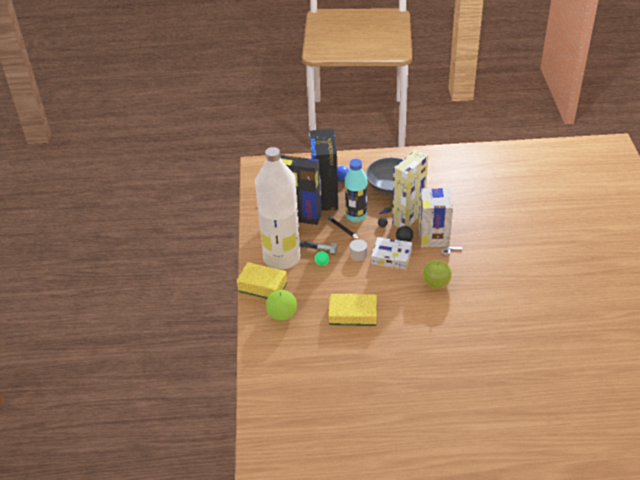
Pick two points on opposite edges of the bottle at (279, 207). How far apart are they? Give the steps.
Physical size ~ 8.4 cm
Edges: (258, 210), (296, 206)
Apparent size = sqrt((296 - 258)**2 + (210 - 206)**2) = 38 px
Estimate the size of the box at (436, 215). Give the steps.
Physical size ~ 13.9 cm
Edges: (436, 188), (436, 246)
Apparent size = 246 - 188 = 58 px
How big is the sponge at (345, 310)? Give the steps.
Physical size ~ 10.2 cm
Edges: (329, 310), (376, 310)
Apparent size = 376 - 329 = 47 px
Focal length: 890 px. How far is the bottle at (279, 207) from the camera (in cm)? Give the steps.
Distance from the camera = focal length * physical size / apparent size = 890 * 8.4 / 38 = 196.7 cm
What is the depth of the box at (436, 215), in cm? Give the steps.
Distance from the camera = focal length * physical size / apparent size = 890 * 13.9 / 58 = 213.3 cm
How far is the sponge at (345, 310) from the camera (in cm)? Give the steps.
Distance from the camera = focal length * physical size / apparent size = 890 * 10.2 / 47 = 193.1 cm
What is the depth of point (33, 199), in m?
3.689
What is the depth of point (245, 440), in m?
1.734
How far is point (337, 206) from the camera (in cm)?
221.0
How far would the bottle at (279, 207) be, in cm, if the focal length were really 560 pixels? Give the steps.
Distance from the camera = focal length * physical size / apparent size = 560 * 8.4 / 38 = 123.8 cm
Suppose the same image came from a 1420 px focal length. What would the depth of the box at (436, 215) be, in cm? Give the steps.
Distance from the camera = focal length * physical size / apparent size = 1420 * 13.9 / 58 = 340.3 cm
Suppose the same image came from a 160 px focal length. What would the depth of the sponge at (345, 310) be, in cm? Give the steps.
Distance from the camera = focal length * physical size / apparent size = 160 * 10.2 / 47 = 34.7 cm
